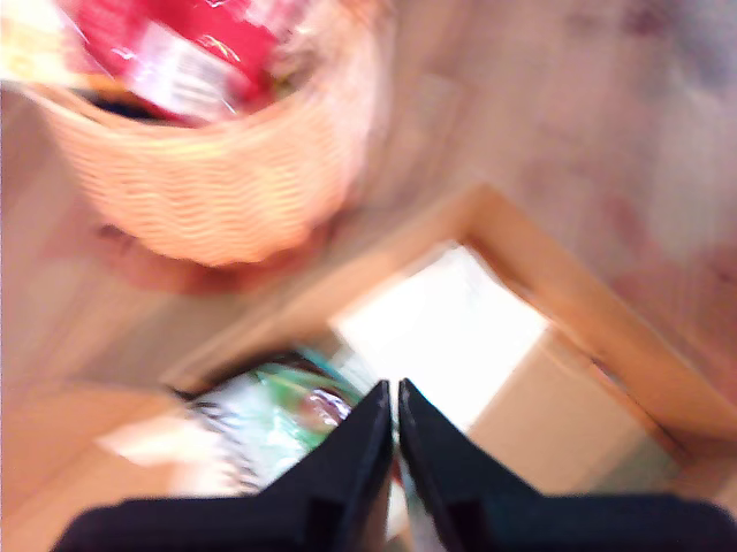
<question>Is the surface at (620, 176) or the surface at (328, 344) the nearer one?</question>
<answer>The surface at (328, 344)</answer>
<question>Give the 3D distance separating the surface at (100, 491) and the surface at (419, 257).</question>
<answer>233 mm</answer>
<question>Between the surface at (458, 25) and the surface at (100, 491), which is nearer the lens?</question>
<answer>The surface at (100, 491)</answer>
